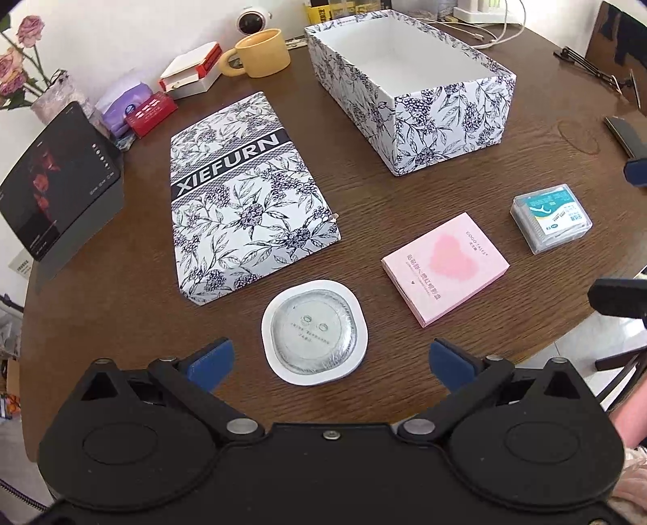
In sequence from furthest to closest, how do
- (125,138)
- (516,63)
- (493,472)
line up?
(125,138) → (516,63) → (493,472)

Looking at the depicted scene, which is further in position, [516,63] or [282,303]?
[516,63]

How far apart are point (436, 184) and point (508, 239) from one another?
0.097m

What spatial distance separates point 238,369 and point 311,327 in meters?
0.090

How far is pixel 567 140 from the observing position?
29.9 centimetres

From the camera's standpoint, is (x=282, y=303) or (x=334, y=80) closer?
(x=282, y=303)

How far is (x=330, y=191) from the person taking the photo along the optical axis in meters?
0.320

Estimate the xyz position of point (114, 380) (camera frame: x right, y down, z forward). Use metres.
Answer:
(-0.066, 0.035, 0.069)

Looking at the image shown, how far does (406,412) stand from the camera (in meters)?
0.213

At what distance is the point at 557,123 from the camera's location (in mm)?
316

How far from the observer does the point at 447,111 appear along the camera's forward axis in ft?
0.810

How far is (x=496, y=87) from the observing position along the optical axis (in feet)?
0.765

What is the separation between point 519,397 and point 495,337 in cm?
17.3

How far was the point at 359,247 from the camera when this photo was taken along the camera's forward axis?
0.931 feet

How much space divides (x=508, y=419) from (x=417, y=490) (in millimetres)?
27

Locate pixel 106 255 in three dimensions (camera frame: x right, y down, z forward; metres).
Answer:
(-0.332, -0.015, 0.355)

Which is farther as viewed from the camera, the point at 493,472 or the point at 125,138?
the point at 125,138

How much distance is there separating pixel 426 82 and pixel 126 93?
2.100 ft

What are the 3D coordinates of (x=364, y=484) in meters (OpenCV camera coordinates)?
(0.006, 0.039, 0.043)

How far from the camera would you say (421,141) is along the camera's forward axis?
273 millimetres

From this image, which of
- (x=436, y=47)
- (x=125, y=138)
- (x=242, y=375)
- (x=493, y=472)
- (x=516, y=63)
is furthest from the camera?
(x=125, y=138)

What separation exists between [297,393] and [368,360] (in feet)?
0.214

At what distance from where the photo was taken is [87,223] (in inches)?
15.84
